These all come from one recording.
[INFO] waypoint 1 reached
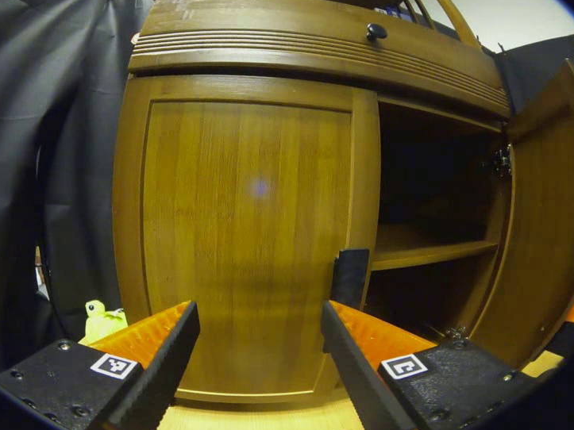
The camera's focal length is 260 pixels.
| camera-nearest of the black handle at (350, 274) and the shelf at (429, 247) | the black handle |
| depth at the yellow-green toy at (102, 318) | 0.317 metres |
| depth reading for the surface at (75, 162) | 0.462 metres |
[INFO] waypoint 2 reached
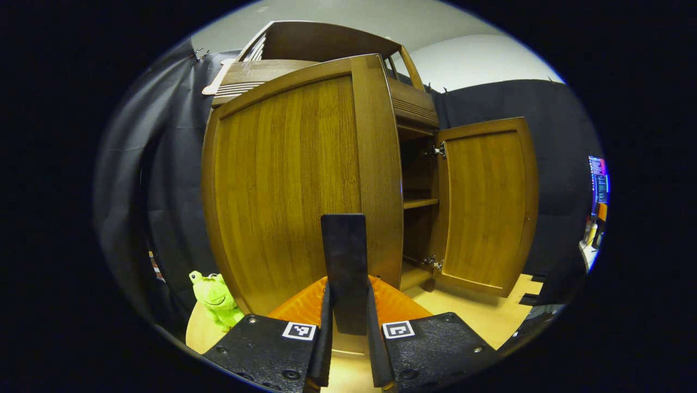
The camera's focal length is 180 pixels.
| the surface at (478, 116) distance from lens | 1.079 metres |
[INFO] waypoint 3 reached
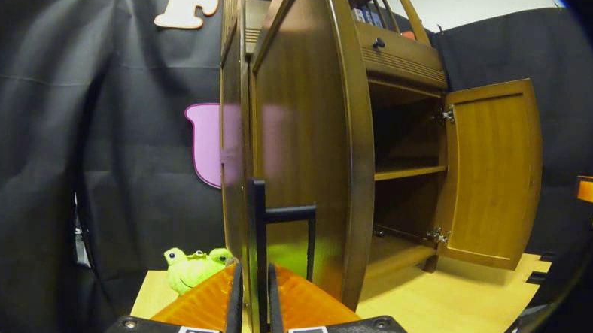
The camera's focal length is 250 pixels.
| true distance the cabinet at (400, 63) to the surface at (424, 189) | 0.418 metres |
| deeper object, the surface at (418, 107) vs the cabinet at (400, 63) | the surface at (418, 107) |
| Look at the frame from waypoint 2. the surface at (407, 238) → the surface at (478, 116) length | 1.501 metres |
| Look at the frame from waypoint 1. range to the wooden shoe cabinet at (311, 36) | 0.213 metres |
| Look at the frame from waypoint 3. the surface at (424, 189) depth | 0.661 metres |
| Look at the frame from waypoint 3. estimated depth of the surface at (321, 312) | 0.085 metres |
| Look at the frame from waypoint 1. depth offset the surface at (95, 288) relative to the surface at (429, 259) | 0.249 metres |
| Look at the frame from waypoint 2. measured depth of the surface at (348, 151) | 0.151 metres |
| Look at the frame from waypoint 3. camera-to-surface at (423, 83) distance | 0.500 metres |
